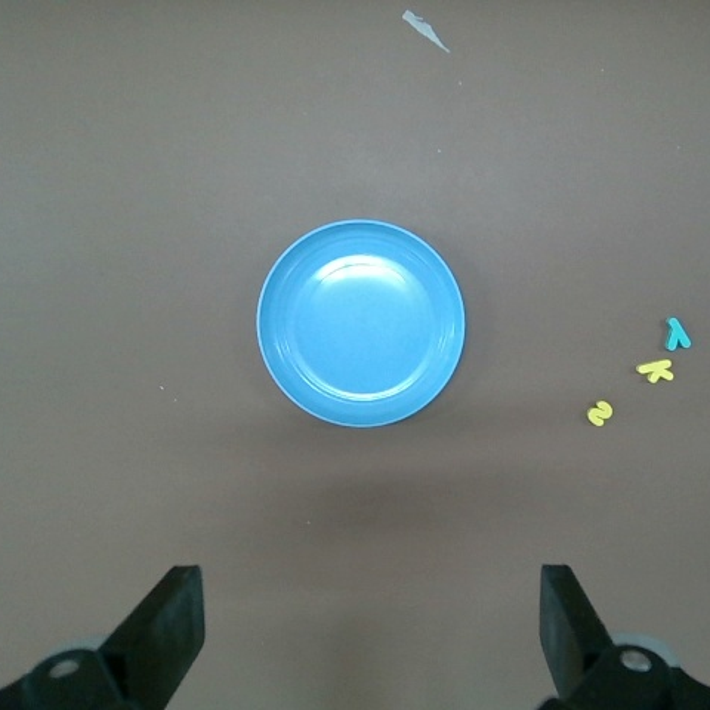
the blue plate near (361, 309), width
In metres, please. 0.195 m wide.
